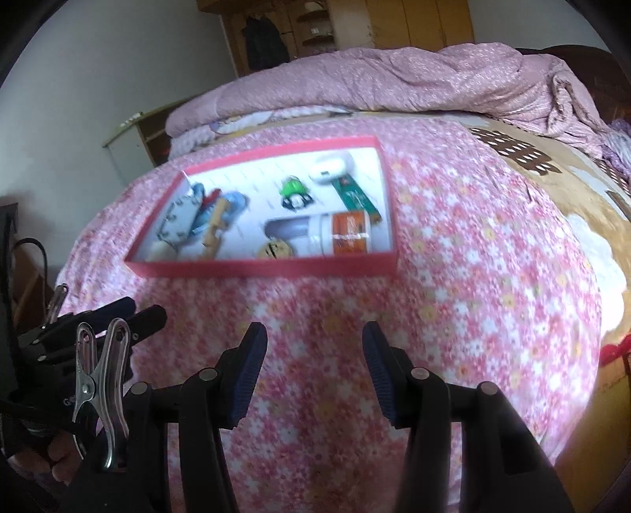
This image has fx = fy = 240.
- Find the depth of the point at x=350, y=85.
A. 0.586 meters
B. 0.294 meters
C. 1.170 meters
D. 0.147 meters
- A
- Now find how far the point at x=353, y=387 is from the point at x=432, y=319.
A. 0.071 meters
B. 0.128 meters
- A
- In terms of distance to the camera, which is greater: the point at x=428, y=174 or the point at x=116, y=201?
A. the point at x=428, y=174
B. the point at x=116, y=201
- B
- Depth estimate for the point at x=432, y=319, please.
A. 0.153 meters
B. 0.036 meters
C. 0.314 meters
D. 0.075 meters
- A
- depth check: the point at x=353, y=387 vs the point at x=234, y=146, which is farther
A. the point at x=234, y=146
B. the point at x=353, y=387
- A
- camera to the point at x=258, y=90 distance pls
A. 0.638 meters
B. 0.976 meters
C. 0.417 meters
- A
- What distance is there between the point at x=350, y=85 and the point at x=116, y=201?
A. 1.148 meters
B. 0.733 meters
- B
